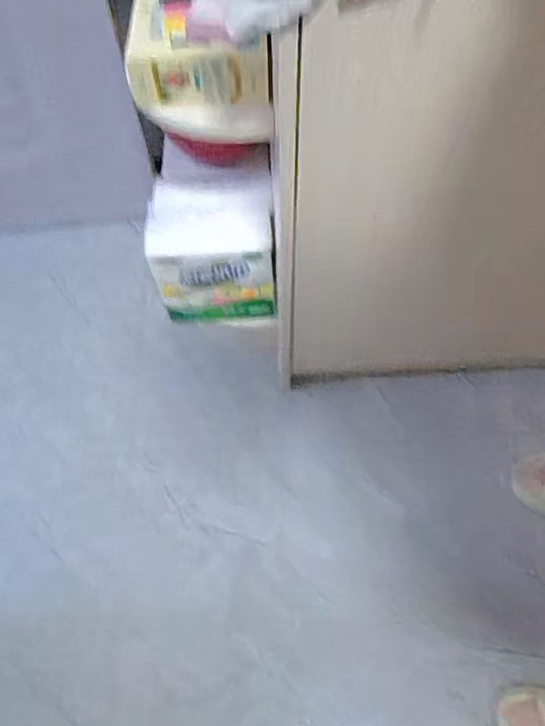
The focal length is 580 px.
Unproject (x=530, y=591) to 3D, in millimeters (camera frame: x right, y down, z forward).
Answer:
(416, 359, 1015)

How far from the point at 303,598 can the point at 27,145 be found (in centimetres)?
100.1

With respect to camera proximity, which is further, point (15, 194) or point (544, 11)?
point (15, 194)

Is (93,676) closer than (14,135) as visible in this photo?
Yes

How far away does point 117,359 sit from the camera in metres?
1.215

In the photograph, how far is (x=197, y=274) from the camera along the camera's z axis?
3.297 feet

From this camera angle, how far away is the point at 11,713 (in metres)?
0.991

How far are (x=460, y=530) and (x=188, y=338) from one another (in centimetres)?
64.0

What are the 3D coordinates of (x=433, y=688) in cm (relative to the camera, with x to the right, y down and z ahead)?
(24.4, 48.4, 97.4)

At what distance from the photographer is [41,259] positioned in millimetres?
1299

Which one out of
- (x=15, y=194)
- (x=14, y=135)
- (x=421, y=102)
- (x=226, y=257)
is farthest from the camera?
(x=15, y=194)

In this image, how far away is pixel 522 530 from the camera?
3.466 ft

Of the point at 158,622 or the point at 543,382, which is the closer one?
the point at 158,622

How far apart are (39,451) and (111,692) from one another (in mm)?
414

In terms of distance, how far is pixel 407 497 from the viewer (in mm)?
1090

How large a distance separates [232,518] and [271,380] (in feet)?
0.911

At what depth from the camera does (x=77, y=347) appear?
1.208 m

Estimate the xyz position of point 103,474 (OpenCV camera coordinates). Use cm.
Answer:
(-31.3, 19.4, 111.0)

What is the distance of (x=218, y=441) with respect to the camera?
115.7 centimetres

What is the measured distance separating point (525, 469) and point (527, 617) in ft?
0.779

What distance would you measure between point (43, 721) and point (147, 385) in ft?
1.823

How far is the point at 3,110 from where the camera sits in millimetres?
1057

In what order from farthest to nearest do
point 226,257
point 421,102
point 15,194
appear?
point 15,194
point 226,257
point 421,102
